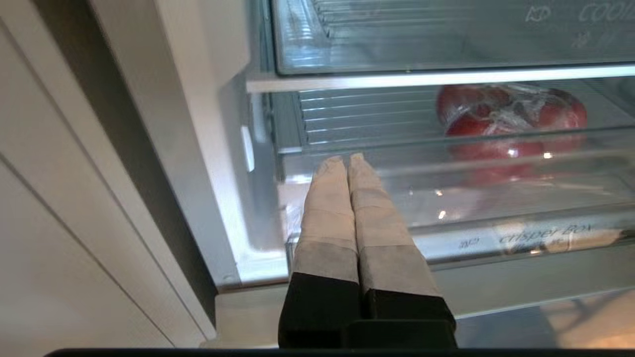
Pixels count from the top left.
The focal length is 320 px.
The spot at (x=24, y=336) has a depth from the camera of 38.9 centimeters.
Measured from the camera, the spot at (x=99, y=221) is 26.1 centimeters away.
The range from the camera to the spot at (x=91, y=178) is 23.4 centimeters.
